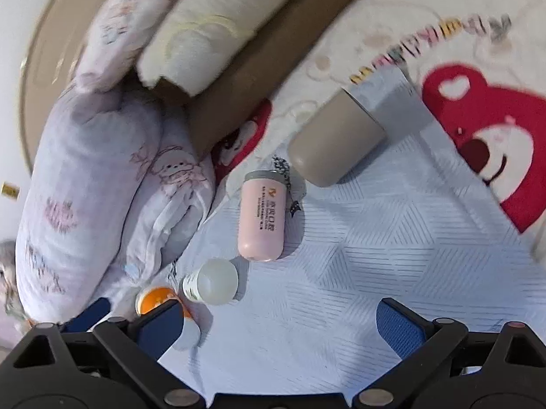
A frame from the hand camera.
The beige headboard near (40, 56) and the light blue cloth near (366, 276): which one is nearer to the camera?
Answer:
The light blue cloth
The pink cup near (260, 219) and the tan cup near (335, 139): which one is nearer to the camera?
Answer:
The tan cup
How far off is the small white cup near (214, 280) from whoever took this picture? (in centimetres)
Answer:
47.2 cm
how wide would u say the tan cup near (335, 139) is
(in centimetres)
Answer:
7.5 cm
